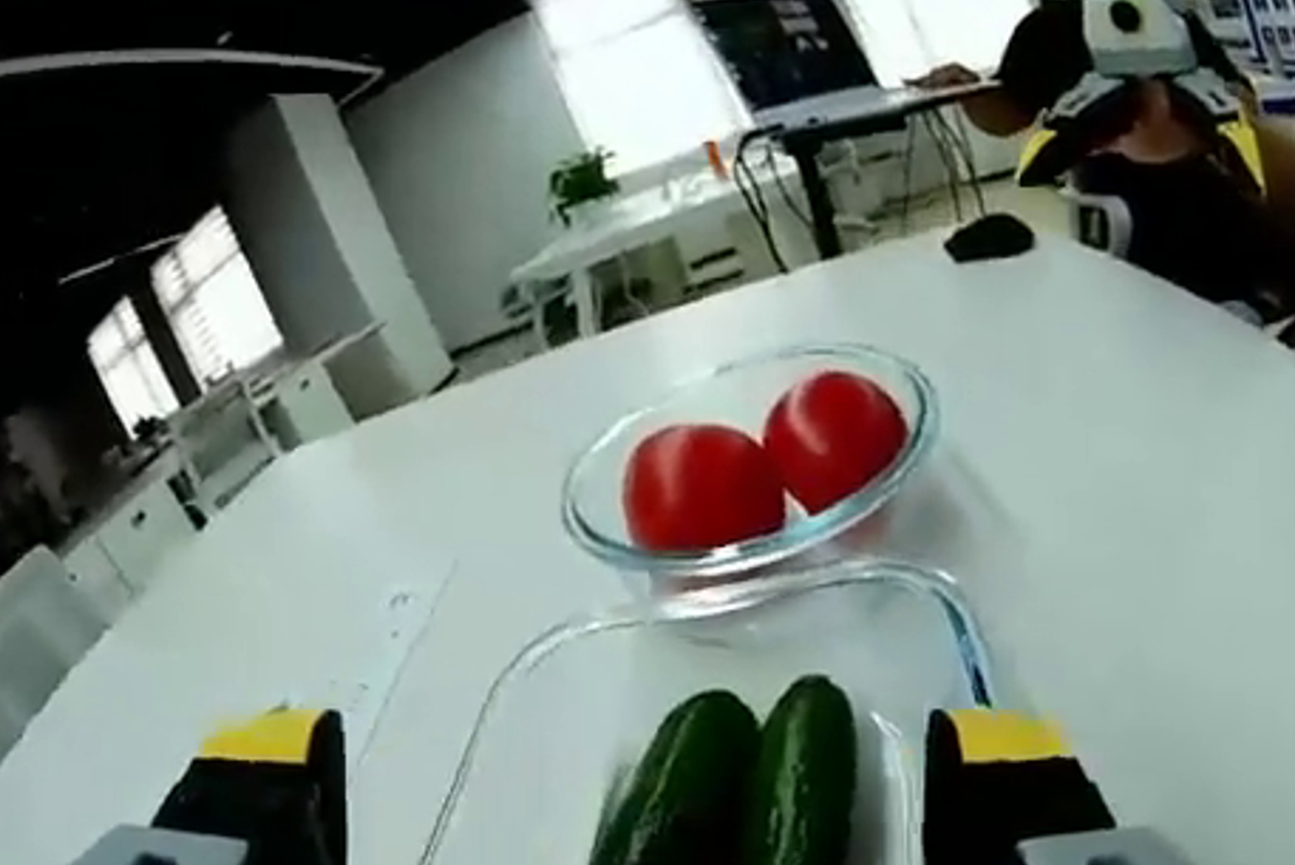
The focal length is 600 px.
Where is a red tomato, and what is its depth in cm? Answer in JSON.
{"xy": [704, 486], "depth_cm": 23.7}
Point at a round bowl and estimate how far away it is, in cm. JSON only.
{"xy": [735, 392], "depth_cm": 32.1}
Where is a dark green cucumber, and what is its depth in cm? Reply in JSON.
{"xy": [797, 823], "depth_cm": 12.0}
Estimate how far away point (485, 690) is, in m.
0.262
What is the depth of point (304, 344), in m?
3.722
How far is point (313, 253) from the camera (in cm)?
343.3
